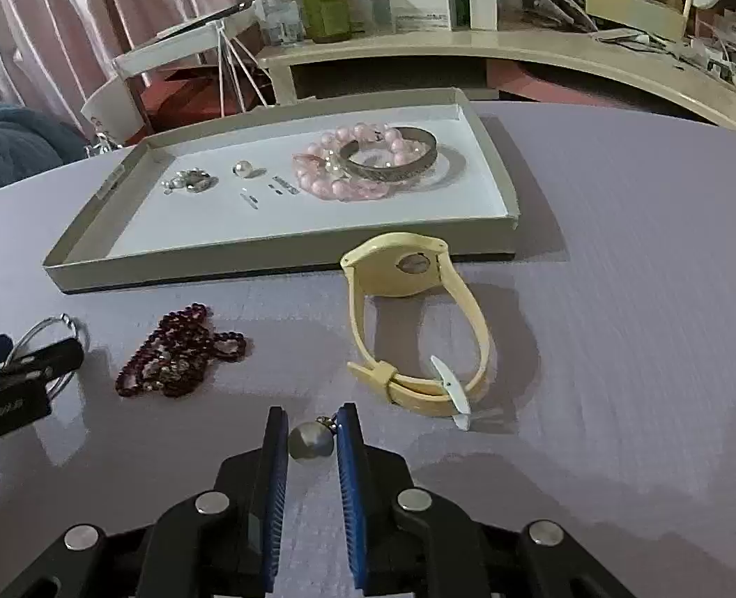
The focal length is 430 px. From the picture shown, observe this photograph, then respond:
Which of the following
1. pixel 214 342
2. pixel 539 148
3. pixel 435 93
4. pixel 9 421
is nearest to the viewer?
pixel 9 421

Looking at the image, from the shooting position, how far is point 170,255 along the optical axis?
21.7cm

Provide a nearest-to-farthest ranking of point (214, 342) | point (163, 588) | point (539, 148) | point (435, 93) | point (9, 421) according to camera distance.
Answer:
point (163, 588) < point (9, 421) < point (214, 342) < point (539, 148) < point (435, 93)

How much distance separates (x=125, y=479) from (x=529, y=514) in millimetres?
163

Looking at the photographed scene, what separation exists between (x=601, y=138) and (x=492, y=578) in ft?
1.15

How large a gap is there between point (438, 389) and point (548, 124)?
28.4 centimetres

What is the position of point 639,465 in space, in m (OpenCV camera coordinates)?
(0.108, 0.062, 0.134)

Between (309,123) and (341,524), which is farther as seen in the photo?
(309,123)

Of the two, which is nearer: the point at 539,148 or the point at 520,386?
the point at 520,386

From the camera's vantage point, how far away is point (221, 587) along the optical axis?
5.8cm

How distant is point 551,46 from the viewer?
567 millimetres

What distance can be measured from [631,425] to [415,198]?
0.18m

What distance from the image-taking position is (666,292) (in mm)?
190

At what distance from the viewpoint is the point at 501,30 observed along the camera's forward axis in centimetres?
64.3

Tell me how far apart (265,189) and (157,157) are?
152 millimetres

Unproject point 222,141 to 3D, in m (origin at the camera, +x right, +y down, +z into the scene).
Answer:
(-0.128, -0.145, 0.357)

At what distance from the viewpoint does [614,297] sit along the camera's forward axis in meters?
0.19

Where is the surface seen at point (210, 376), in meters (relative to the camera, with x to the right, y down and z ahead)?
(-0.072, 0.036, 0.187)

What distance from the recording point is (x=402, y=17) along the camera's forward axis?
2.106 feet

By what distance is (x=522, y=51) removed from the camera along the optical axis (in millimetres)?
552

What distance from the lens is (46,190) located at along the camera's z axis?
1.300ft

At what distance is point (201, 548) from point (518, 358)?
15.0 cm

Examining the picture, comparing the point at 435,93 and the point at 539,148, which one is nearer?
the point at 539,148
